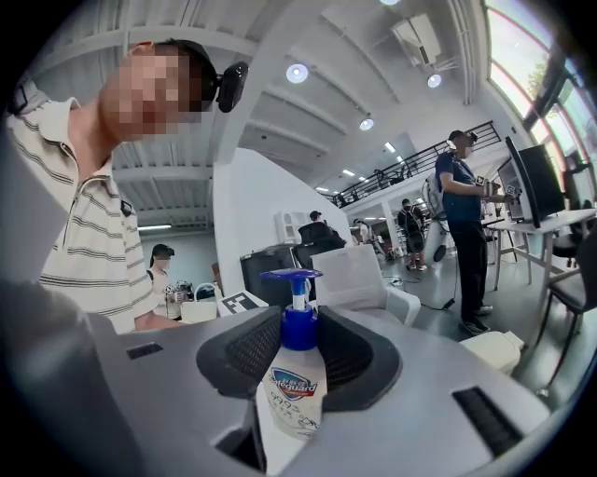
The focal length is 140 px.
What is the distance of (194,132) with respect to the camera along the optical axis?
1.25 meters

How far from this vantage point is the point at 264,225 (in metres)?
2.83

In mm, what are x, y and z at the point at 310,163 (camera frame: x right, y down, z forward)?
(597, -4006, 6928)

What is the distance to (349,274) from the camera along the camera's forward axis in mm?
916

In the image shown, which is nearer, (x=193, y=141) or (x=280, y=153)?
(x=193, y=141)

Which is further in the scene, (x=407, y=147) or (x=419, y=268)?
(x=407, y=147)

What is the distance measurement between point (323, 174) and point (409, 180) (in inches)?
158.39

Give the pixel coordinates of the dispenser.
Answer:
[293, 373]

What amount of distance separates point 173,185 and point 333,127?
612.7 centimetres

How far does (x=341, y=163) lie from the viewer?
20.064 ft

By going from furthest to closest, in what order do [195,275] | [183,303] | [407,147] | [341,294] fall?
[407,147]
[195,275]
[183,303]
[341,294]

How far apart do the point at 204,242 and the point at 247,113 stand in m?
4.04

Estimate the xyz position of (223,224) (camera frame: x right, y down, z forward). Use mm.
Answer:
(-899, -168, 1561)

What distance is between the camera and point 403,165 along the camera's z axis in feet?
14.17

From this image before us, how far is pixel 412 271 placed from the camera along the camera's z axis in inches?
104.83

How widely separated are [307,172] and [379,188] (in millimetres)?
3846

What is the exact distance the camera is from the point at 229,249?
5.122ft

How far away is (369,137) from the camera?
4.90 metres
